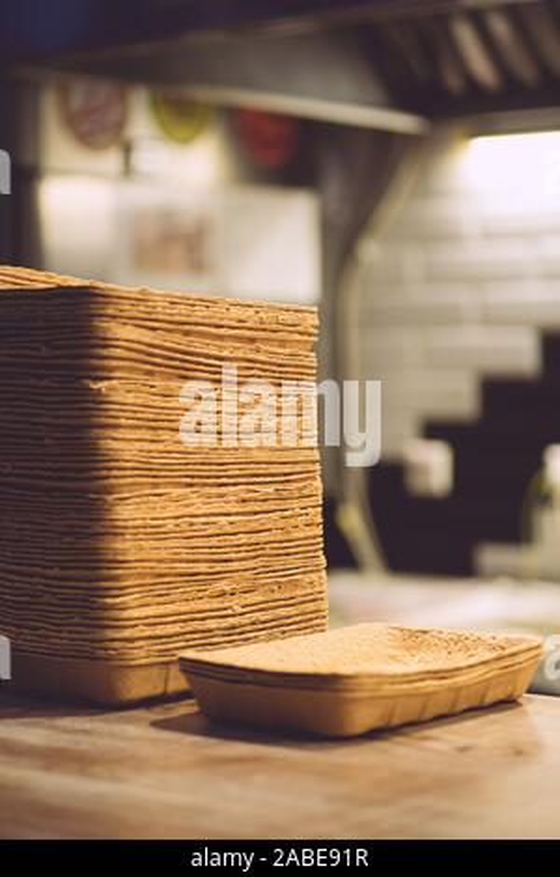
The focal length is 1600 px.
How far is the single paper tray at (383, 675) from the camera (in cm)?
123.5
